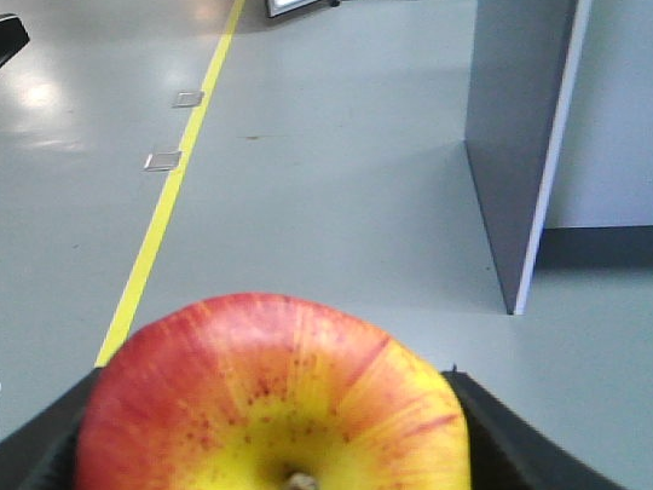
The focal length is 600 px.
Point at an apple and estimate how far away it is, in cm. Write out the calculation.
Position in the image: (264, 432)
Endpoints: (79, 432), (466, 432)
Span in pixels = 466 − 79 = 387 px
Physical span ≈ 5.9 cm
Distance = focal length × physical span / span in pixels = 600 × 5.9 / 387 = 9.1 cm
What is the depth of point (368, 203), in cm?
184.7
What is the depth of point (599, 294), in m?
1.477
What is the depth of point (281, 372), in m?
0.092
